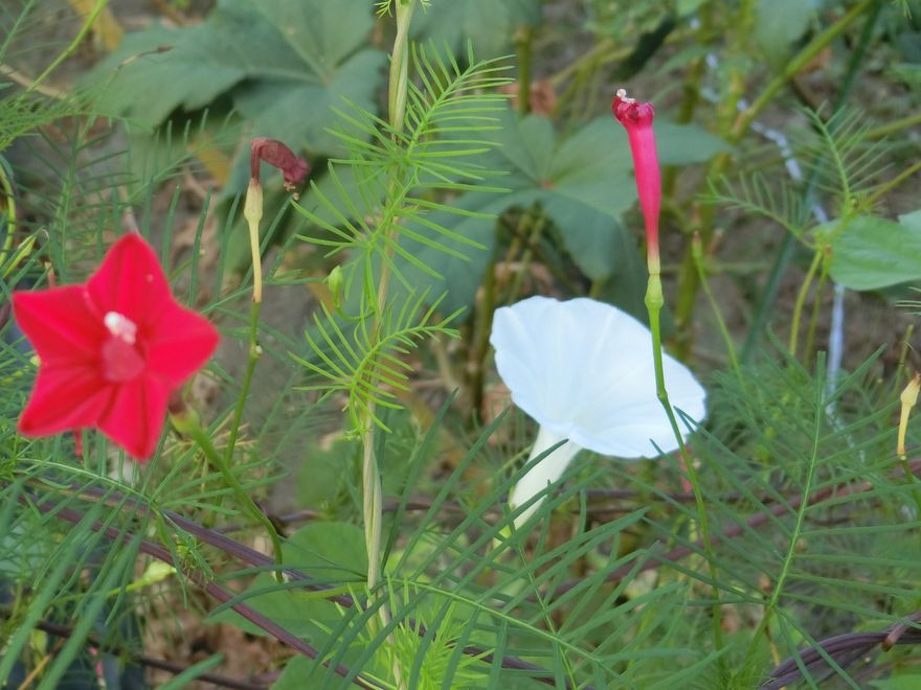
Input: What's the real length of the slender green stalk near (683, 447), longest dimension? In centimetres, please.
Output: around 6.1 cm
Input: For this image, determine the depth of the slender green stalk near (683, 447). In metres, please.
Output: 0.273 m or so.
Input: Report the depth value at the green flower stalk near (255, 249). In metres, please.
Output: That's 0.257 m.
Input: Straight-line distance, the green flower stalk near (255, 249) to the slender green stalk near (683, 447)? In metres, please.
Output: It's about 0.077 m.
